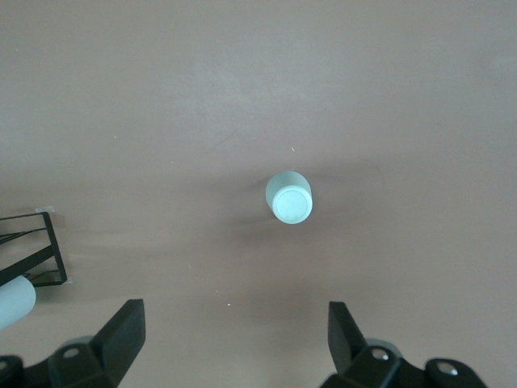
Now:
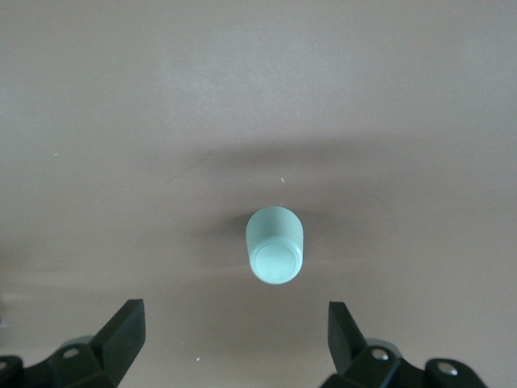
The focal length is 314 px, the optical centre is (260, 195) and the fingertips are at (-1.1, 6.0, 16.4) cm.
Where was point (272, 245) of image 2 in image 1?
[288, 192]
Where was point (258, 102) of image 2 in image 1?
[272, 89]
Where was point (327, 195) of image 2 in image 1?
[328, 160]
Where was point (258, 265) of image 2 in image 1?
[279, 209]
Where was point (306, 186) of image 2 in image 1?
[311, 153]
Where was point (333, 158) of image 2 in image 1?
[331, 131]
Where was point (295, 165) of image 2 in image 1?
[302, 137]
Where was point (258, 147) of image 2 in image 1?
[273, 124]
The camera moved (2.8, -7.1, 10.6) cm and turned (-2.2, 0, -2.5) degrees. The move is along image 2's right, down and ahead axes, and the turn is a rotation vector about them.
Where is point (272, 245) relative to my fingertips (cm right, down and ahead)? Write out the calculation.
Same point in image 1: (288, 192)
Lens distortion: small
Without the rotation = (288, 192) rotated by (2.2, 0, 2.5) degrees = (288, 181)
Disparity in y = 181 − 245 = -64 px
Pixels from centre = 181 − 195 = -14 px
Depth = (focal length × move down − pixels from centre × move ahead) ÷ disparity = (314 × (-7.1) − (-14) × 10.6) ÷ (-64) = (-2229.4 − (-148.4)) ÷ (-64) = -2081 ÷ (-64) = 32.5 cm
Right of the camera = (x − centre x) × depth ÷ focal length = (272 − 260) × 32.5 ÷ 314 = 1.2 cm
Down from the camera = (y − centre y) × depth ÷ focal length = (245 − 195) × 32.5 ÷ 314 = 5.2 cm
Offset = (right, down, depth) − fingertips = (1.2, 5.2, 32.5) − (-1.1, 6.0, 16.4) = (2.3, -0.8, 16.1) cm
Between the fingers? no
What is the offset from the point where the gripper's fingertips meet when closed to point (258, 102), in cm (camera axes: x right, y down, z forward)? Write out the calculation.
Same point in image 1: (272, 89)
Lens distortion: small
Without the rotation = (272, 89) rotated by (2.2, 0, 2.5) degrees = (277, 76)
Disparity in y = 76 − 102 = -26 px
Pixels from centre = 76 − 195 = -119 px
Depth = (focal length × move down − pixels from centre × move ahead) ÷ disparity = (314 × (-7.1) − (-119) × 10.6) ÷ (-26) = (-2229.4 − (-1261.4)) ÷ (-26) = -968 ÷ (-26) = 37.2 cm
Right of the camera = (x − centre x) × depth ÷ focal length = (258 − 260) × 37.2 ÷ 314 = -0.2 cm
Down from the camera = (y − centre y) × depth ÷ focal length = (102 − 195) × 37.2 ÷ 314 = -11.0 cm
Offset = (right, down, depth) − fingertips = (-0.2, -11.0, 37.2) − (-1.1, 6.0, 16.4) = (0.9, -17.0, 20.8) cm
Between the fingers? no
